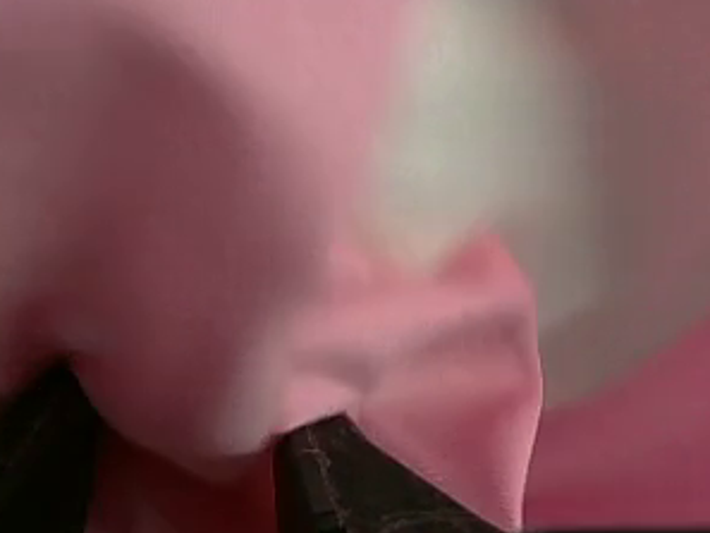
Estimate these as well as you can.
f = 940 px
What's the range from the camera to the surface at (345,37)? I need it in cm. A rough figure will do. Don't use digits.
Thirteen centimetres
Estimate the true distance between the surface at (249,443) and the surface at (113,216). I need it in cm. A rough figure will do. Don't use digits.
Four centimetres
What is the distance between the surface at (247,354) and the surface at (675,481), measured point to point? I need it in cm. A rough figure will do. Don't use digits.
Nine centimetres
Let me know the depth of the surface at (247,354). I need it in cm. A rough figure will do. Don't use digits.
Thirteen centimetres
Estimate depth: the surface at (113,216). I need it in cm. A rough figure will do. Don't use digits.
Twelve centimetres
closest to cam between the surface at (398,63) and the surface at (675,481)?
The surface at (398,63)
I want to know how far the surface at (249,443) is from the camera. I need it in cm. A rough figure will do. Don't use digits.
Thirteen centimetres
